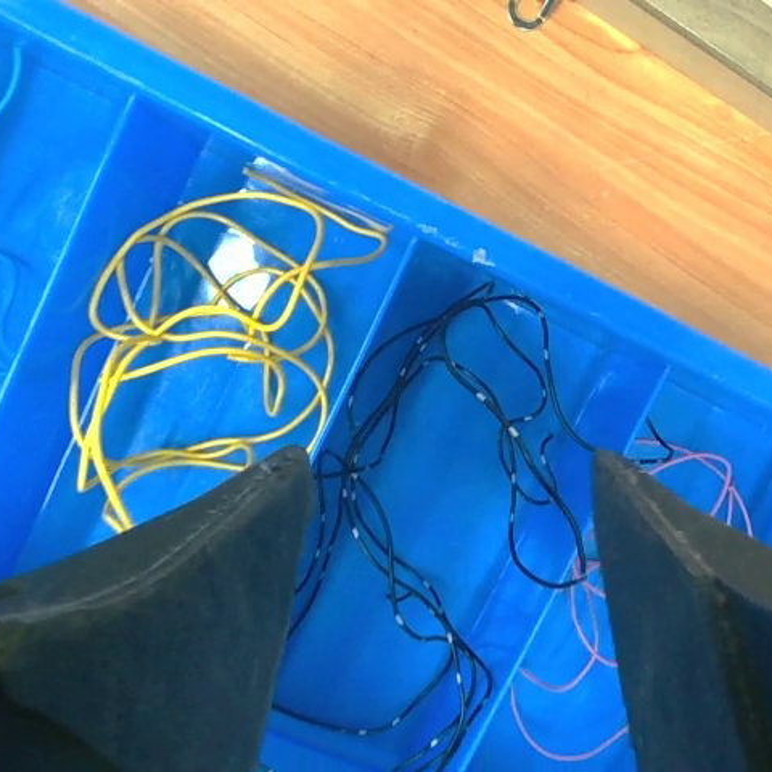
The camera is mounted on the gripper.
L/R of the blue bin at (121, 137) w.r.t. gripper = Left
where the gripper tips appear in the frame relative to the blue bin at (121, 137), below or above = Below
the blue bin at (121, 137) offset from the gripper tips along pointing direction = 8.4 cm
